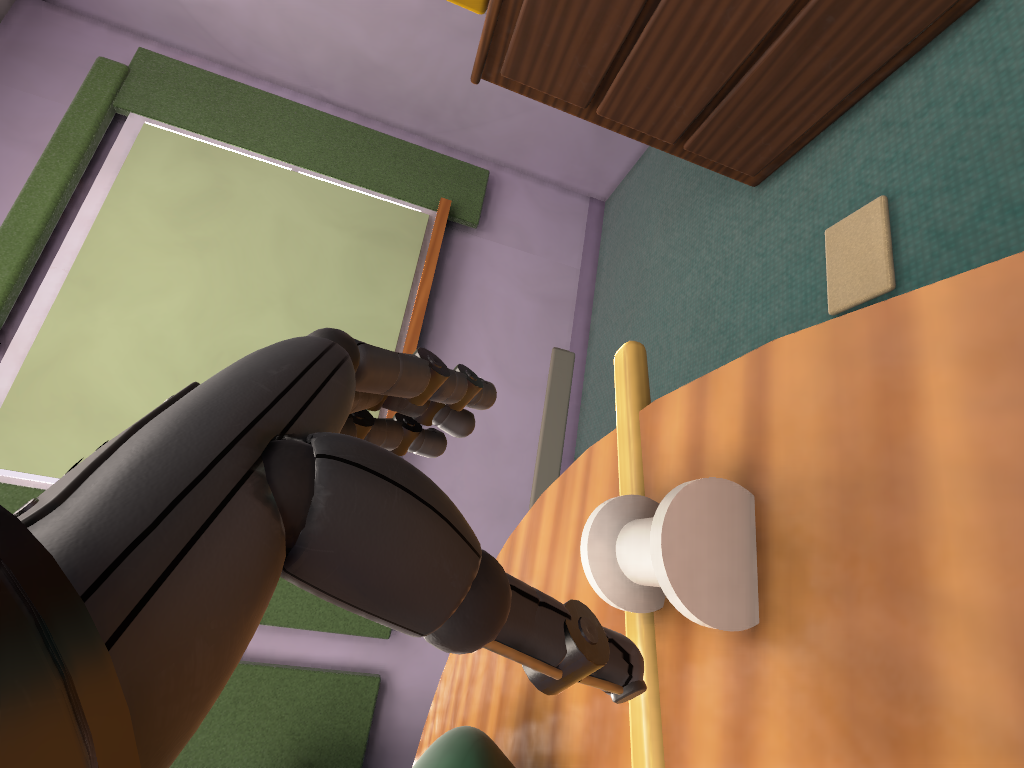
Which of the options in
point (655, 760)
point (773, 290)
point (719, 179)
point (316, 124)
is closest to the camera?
point (655, 760)

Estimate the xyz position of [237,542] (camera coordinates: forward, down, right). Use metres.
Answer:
(0.062, 0.020, -0.035)

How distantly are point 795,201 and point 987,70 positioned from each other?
16.33 inches

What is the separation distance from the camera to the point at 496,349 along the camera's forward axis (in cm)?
227.1

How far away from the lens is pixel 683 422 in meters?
0.21

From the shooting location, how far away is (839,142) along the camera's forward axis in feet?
3.84

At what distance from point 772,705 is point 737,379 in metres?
0.10

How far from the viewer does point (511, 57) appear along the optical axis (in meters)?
1.15

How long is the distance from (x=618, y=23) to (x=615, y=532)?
1188mm

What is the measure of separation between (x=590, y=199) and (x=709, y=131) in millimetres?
1448

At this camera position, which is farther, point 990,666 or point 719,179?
point 719,179

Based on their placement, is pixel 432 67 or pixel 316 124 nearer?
pixel 432 67

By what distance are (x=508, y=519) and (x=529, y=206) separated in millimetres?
1550

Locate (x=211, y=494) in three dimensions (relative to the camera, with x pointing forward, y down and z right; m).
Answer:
(0.063, 0.014, -0.038)

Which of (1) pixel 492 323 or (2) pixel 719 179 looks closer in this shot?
(2) pixel 719 179

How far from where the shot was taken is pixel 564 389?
7.579 feet

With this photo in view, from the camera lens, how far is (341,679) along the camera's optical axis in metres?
1.71

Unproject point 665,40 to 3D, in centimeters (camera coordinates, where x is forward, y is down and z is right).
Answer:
(105.3, -73.3, 32.7)

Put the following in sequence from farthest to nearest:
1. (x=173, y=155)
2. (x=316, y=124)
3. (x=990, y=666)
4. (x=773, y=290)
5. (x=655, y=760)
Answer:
(x=316, y=124) → (x=173, y=155) → (x=773, y=290) → (x=655, y=760) → (x=990, y=666)

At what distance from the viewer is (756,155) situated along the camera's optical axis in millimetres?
1296

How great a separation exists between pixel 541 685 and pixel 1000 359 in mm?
117

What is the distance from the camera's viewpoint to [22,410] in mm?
1628

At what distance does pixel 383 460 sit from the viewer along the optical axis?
0.269 feet
